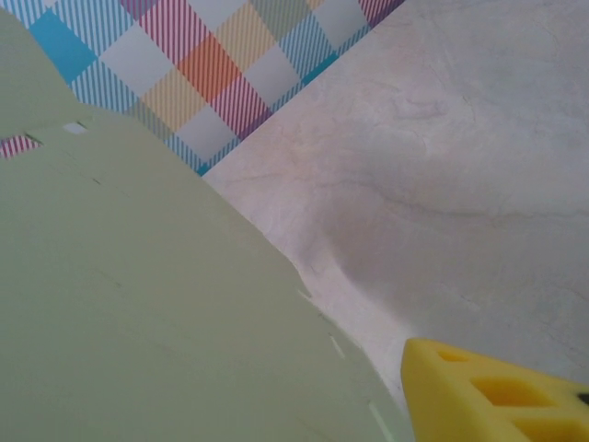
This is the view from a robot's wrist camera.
Operator: Distance of pixel (333, 152) from camera < 1.1 m?
[A] No
[B] Yes
Robot: B
Operator: How much distance separates the camera from pixel (377, 350)?
[A] 0.598 m
[B] 0.279 m
[C] 0.130 m
Robot: B
Operator: the depth at pixel (350, 228)?
[A] 0.376 m
[B] 0.239 m
Robot: A
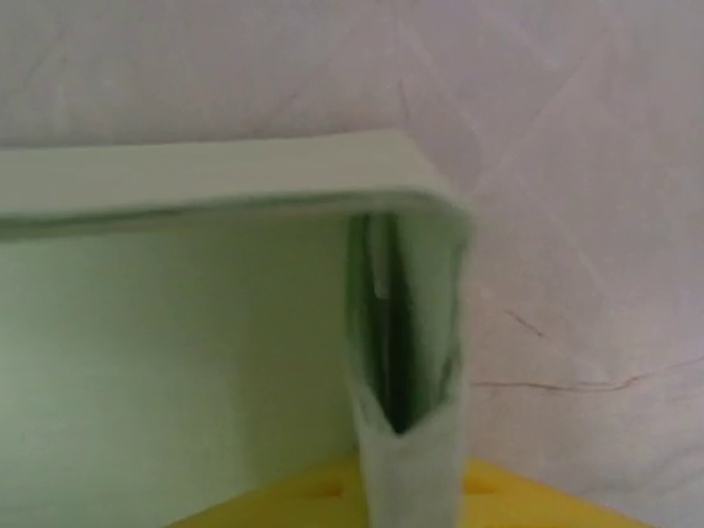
Operator: Distance of pixel (360, 195) from camera < 0.04 m?
[A] No
[B] Yes
Robot: A
Operator: How much distance separates the camera from pixel (332, 174)?
[A] 0.101 m
[B] 0.072 m
Robot: B
Operator: the depth at pixel (59, 75)?
[A] 0.067 m
[B] 0.167 m
[C] 0.106 m
Robot: A
